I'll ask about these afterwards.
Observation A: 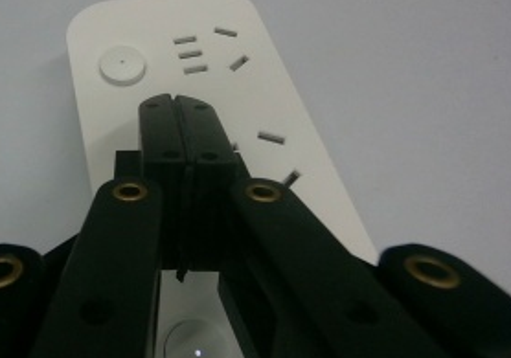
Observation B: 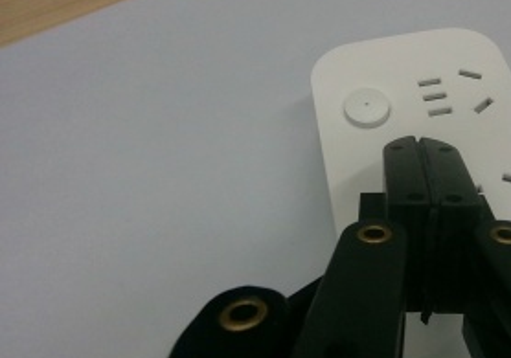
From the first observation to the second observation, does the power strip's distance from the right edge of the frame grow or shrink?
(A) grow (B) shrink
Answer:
(B) shrink
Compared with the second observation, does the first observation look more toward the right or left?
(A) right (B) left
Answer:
(A) right
